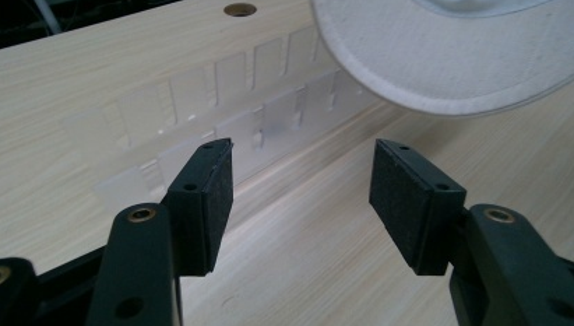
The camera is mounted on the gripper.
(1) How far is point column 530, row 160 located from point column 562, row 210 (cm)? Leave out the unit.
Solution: 5.2
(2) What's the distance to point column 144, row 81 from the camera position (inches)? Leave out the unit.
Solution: 12.8
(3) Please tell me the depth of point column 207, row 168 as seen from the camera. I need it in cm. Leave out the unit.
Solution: 8.9
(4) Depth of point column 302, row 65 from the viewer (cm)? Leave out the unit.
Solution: 31.9
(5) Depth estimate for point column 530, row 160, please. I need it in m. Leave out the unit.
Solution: 0.270
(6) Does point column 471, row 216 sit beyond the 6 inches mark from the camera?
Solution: no
